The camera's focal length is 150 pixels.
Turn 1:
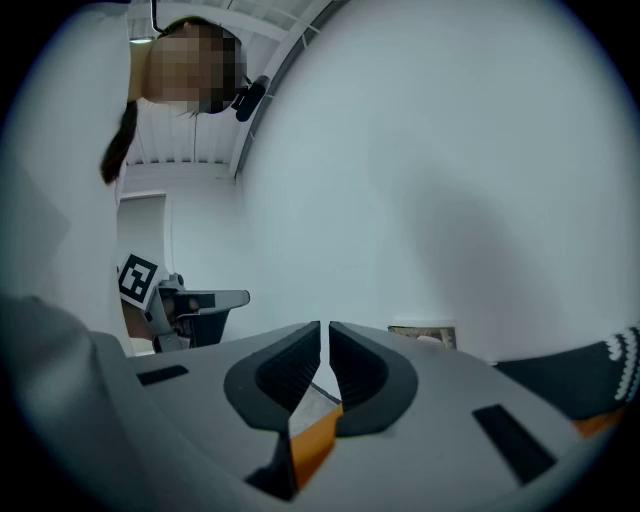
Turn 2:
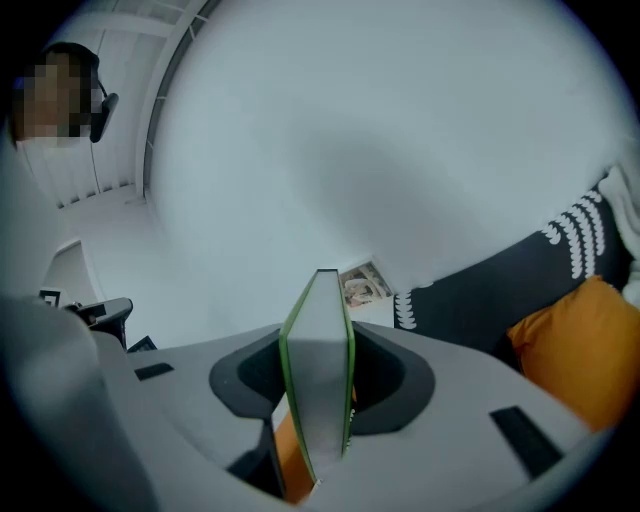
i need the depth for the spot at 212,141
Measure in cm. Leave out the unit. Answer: 51.7
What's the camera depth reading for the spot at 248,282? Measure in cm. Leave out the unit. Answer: 76.8
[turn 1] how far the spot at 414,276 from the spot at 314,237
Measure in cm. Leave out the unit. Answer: 50.6
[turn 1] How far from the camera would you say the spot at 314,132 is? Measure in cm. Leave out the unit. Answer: 68.1
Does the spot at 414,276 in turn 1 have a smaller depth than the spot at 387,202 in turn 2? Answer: no
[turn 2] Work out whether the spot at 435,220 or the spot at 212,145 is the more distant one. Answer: spot at 212,145
